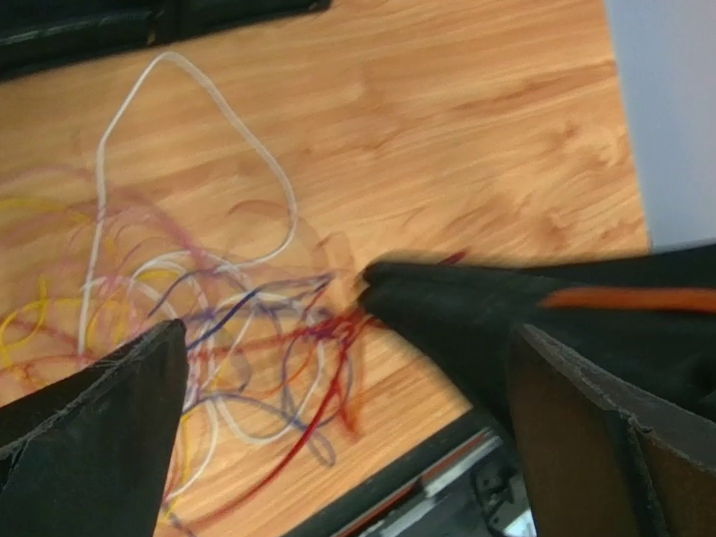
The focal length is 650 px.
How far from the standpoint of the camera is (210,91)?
437 millimetres

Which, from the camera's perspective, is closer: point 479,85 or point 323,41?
point 323,41

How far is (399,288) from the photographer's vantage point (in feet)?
0.543

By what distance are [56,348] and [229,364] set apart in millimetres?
114

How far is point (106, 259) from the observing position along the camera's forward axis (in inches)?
15.78

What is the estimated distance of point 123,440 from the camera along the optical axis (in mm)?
107

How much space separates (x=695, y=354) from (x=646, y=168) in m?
0.702

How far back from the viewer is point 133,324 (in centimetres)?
41.2

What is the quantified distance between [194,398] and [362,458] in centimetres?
15.4

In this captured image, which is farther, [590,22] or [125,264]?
[590,22]

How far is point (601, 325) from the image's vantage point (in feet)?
0.508

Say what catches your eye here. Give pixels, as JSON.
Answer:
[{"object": "cables", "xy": [150, 313]}]

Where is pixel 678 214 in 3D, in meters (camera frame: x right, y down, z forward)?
(0.382, -0.064, 0.777)

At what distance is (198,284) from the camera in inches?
17.17

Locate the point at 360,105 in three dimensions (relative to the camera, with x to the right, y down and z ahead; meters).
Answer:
(0.001, -0.128, 0.510)

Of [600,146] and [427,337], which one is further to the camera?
[600,146]

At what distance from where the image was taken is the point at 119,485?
0.106 meters

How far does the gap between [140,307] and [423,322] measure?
0.967ft
